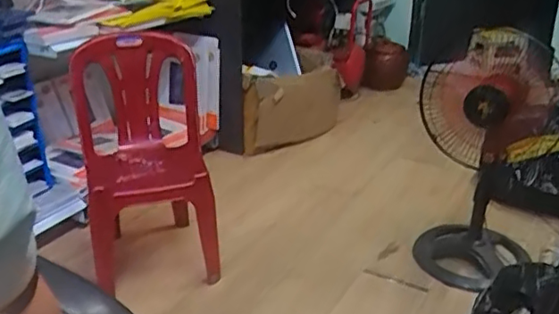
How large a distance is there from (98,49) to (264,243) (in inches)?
32.30

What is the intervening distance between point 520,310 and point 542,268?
0.121m

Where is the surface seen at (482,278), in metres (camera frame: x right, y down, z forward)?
(0.533, 0.320, 1.560)

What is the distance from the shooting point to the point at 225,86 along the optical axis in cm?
230.3

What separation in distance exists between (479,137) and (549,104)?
506 millimetres

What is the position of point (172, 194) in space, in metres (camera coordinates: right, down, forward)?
(-0.278, 0.097, 1.549)

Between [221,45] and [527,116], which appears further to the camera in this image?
[221,45]

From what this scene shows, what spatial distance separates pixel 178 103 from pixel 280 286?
92.7cm

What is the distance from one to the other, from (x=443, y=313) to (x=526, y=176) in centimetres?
64.6

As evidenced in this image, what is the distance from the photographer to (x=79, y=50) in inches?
68.58

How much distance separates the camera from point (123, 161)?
5.542 feet

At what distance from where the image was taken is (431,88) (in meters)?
2.202

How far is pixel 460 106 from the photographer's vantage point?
1459mm

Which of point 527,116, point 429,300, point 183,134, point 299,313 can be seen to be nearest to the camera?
point 527,116

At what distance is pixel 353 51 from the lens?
286.0 centimetres

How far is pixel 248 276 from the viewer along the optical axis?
177.6 centimetres

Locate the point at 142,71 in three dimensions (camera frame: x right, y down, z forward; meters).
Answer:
(-0.394, -0.245, 1.711)

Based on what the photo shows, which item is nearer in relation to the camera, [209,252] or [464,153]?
[464,153]

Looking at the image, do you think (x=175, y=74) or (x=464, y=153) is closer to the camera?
(x=464, y=153)

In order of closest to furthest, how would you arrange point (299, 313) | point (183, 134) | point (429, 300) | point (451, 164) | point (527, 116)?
1. point (527, 116)
2. point (429, 300)
3. point (299, 313)
4. point (451, 164)
5. point (183, 134)

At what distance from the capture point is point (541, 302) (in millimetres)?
996

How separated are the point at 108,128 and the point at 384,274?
1179 millimetres

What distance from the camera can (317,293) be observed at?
1776 mm
